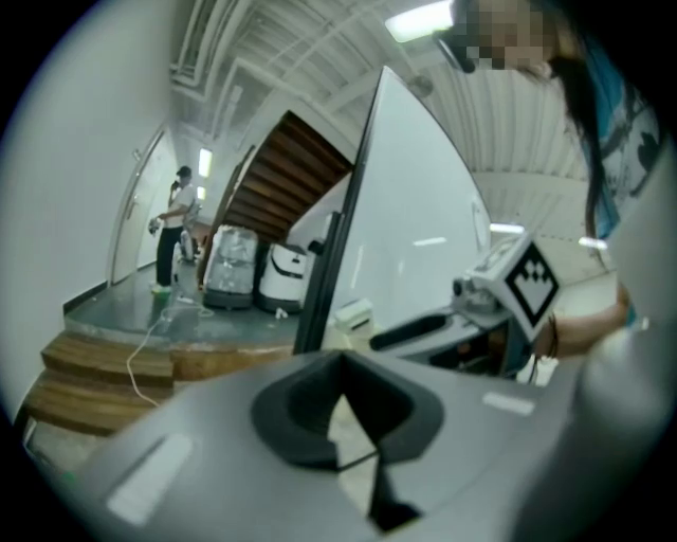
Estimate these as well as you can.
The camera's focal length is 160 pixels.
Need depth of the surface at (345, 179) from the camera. 7.8 feet
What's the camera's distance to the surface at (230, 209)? 7.2 feet
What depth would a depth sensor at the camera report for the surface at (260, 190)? 7.1 feet
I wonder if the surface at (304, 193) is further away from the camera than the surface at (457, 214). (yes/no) yes
